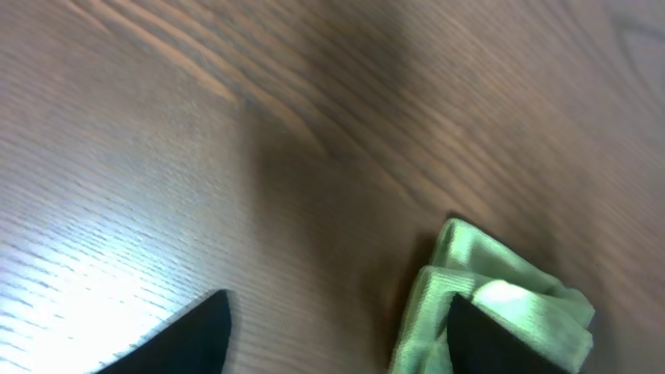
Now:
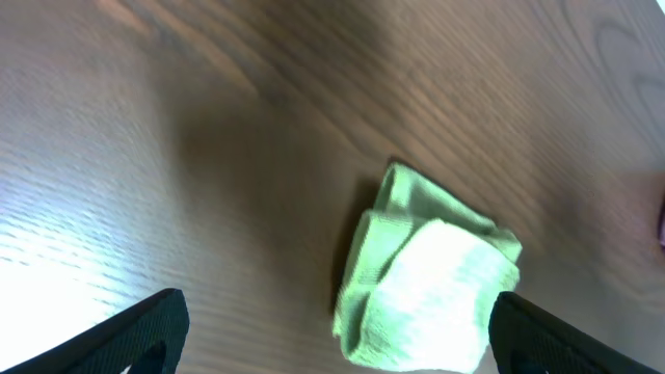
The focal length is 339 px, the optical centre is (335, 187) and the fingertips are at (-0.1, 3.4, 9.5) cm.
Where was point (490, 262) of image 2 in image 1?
[558, 325]
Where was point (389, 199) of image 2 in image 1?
[448, 254]
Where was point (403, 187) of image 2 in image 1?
[462, 242]
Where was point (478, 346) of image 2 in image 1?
out of view
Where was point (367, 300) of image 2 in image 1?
[426, 358]
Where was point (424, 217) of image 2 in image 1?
[485, 275]
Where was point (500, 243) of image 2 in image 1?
[567, 305]
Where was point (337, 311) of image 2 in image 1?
[393, 365]
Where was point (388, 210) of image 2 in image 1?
[447, 265]
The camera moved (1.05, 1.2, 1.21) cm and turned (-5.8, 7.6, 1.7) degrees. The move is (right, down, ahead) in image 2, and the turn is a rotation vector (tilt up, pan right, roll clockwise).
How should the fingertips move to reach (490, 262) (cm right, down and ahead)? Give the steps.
Match in image 1: (558, 325)
Lens distortion: small, but the shift is too small to rely on once the turn is undone
Depth by eye ≈ 24.4 cm
Right of the camera = (x − centre x) × depth ÷ focal length = (490 − 335) × 24.4 ÷ 339 = 11.2 cm
Down from the camera = (y − centre y) × depth ÷ focal length = (262 − 187) × 24.4 ÷ 339 = 5.4 cm
From the fingertips = (right, down, depth) − fingertips = (11.2, 5.4, 24.4) − (-0.1, 3.4, 9.5) = (11.3, 2.0, 14.9) cm
Between the fingers? no
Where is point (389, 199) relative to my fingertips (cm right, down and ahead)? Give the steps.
Match in image 1: (448, 254)
Lens distortion: small
Corrected for the turn = (448, 254) rotated by (5.8, -7.6, -1.7) degrees = (400, 215)
Parallax in y = 215 − 199 = 16 px
Pixels from centre = 215 − 187 = 28 px
Depth = (focal length × move down − pixels from centre × move ahead) ÷ parallax = (339 × 1.2 − 28 × 1.21) ÷ 16 = (406.8 − 33.88) ÷ 16 = 372.92 ÷ 16 = 23.3 cm
Right of the camera = (x − centre x) × depth ÷ focal length = (389 − 335) × 23.3 ÷ 339 = 3.7 cm
Down from the camera = (y − centre y) × depth ÷ focal length = (199 − 187) × 23.3 ÷ 339 = 0.8 cm
From the fingertips = (right, down, depth) − fingertips = (3.7, 0.8, 23.3) − (-0.1, 3.4, 9.5) = (3.8, -2.6, 13.8) cm
Between the fingers? no
